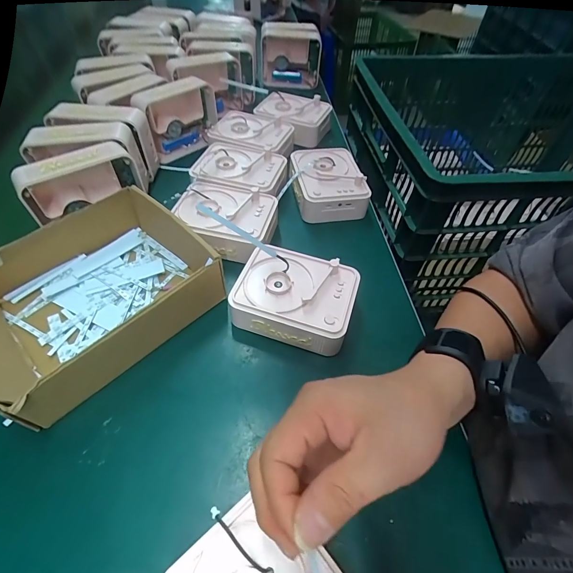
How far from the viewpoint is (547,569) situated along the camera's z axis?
0.219m

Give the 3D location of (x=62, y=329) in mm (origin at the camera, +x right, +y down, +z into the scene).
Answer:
(-237, 45, 351)

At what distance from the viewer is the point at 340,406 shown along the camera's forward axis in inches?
7.27

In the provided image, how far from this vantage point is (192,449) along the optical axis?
290 millimetres

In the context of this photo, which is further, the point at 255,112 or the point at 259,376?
the point at 255,112

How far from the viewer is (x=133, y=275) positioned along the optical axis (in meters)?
0.392

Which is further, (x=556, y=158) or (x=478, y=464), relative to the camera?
(x=556, y=158)

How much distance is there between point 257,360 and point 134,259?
20.9 cm

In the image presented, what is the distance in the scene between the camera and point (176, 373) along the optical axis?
332mm

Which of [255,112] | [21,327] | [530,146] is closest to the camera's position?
[21,327]

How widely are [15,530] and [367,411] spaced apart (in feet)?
0.934

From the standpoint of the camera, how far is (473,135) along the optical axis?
85.9 centimetres

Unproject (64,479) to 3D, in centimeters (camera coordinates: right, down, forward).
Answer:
(-18.3, 15.9, 27.3)

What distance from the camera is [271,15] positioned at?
104.7cm

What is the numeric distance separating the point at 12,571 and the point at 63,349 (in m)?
0.173

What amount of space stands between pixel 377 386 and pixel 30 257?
393 mm

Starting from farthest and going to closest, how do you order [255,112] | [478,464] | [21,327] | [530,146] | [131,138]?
[530,146], [255,112], [131,138], [21,327], [478,464]

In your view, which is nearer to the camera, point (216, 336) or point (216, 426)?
point (216, 426)

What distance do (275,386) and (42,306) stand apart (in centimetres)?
27.5

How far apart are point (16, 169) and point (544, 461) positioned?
557mm

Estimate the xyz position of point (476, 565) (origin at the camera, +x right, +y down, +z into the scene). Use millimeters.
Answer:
(150, 221, 261)

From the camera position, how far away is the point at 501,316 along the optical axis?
286 millimetres

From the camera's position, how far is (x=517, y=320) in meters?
0.293
